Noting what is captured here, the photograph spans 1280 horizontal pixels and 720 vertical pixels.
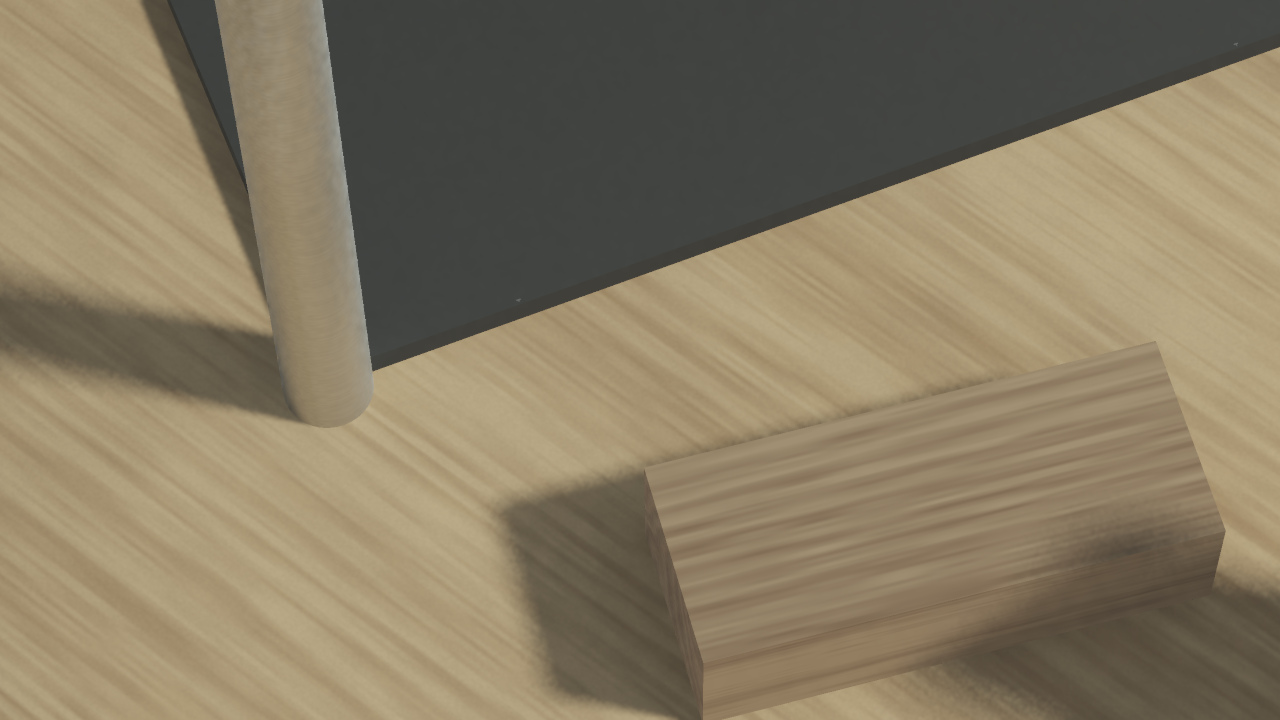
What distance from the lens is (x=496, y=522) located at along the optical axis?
82.9cm

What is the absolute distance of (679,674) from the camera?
814 mm

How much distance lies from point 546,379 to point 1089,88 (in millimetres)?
119

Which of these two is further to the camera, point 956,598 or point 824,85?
point 824,85

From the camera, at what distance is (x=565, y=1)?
2.868ft

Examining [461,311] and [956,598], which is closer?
[956,598]

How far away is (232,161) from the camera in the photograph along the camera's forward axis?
865 mm

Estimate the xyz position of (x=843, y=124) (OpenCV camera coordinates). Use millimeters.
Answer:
(39, -45, 861)

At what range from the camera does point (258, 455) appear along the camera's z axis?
835mm

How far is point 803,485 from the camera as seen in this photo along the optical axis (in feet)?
2.629

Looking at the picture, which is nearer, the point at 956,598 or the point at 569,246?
the point at 956,598

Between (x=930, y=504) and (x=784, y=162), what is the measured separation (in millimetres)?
89

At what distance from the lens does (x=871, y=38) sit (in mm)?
870

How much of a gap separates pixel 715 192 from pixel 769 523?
0.083 meters

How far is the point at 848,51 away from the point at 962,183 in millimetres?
34

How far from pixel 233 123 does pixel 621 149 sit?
0.244 ft

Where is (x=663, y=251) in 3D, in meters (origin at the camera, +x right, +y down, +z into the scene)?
(0.004, -0.020, 0.848)

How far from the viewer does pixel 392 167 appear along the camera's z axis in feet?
2.813

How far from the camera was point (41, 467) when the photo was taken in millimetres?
835

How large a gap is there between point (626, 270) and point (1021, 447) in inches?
3.51

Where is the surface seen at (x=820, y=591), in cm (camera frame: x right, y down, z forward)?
(3.2, 4.1, 79.2)
